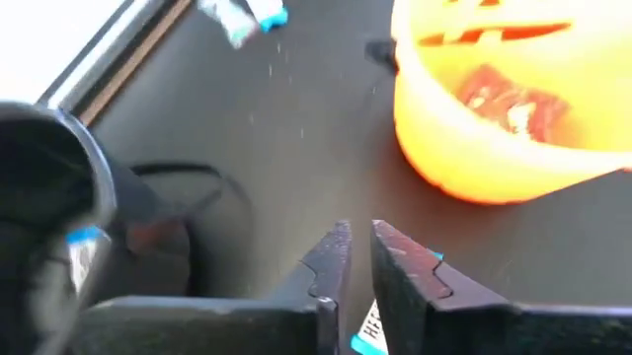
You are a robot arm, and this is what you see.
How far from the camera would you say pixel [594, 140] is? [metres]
0.220 m
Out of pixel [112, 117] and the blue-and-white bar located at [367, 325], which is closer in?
the blue-and-white bar located at [367, 325]
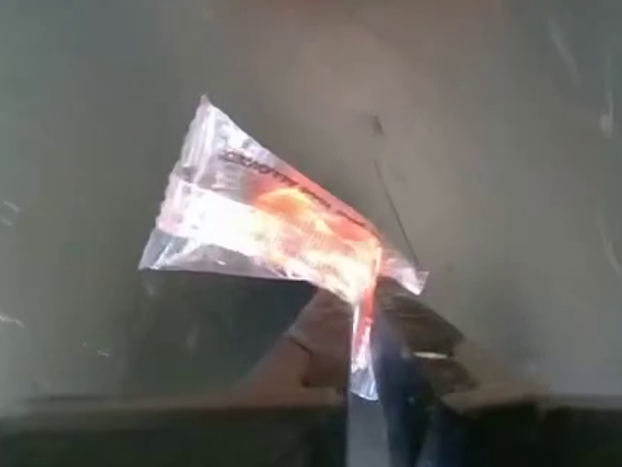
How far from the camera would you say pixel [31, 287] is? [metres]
0.124 m
